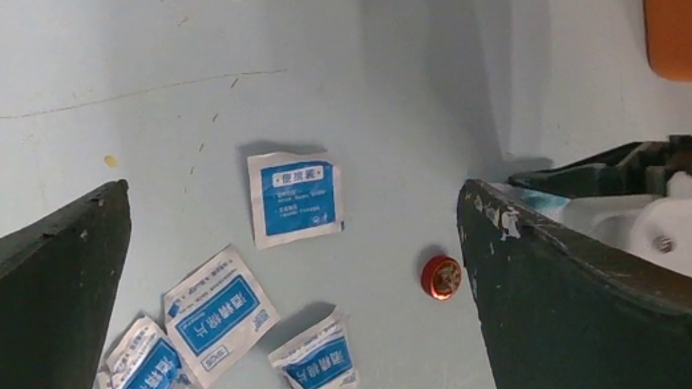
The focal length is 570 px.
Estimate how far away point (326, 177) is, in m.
0.29
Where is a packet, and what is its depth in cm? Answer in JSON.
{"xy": [221, 315], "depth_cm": 27.8}
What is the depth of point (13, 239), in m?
0.10
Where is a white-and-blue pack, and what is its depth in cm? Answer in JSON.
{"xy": [295, 181], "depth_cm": 28.9}
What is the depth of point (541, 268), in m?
0.10
